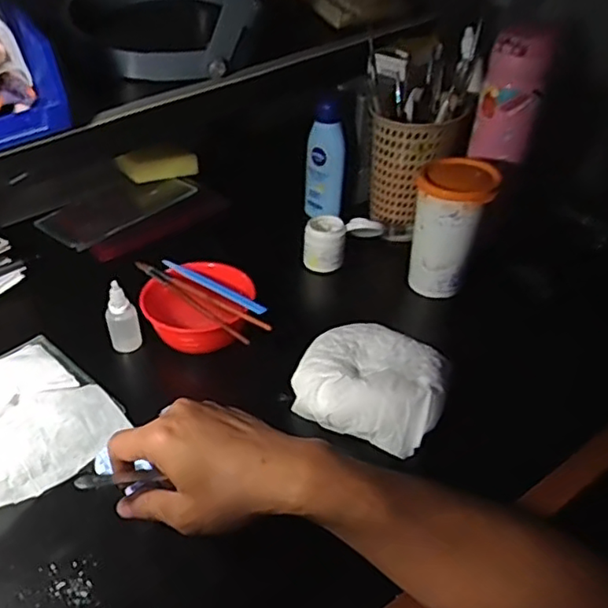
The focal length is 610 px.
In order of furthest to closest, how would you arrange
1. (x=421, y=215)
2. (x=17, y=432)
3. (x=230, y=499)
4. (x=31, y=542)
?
(x=421, y=215) > (x=17, y=432) > (x=31, y=542) > (x=230, y=499)

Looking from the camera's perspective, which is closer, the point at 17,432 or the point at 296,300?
the point at 17,432

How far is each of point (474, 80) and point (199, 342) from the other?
0.433 metres

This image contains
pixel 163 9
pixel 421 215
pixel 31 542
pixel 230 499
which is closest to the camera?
pixel 230 499

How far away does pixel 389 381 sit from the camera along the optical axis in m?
0.510

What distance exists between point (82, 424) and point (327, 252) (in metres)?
0.332

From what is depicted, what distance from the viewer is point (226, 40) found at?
0.661 m

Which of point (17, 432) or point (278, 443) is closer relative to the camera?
point (278, 443)

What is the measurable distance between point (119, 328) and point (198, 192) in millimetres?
328

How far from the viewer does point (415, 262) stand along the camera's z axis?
2.205ft

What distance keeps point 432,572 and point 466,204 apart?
1.140 ft

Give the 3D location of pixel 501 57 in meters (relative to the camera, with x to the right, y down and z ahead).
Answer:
(0.181, -0.227, 0.649)

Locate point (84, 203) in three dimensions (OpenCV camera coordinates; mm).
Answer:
(-296, -133, 809)

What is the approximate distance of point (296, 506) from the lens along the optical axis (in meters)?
0.355

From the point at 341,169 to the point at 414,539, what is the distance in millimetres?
491

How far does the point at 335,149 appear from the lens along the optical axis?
74.4cm

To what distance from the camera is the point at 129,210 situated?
81.2cm

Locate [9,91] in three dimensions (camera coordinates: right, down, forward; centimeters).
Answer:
(-27.5, -19.6, 56.5)

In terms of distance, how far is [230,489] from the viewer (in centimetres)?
35.8

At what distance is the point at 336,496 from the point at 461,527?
0.076 m

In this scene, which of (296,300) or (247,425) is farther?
(296,300)

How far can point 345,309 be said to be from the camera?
0.754 m

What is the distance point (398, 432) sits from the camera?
0.499 metres
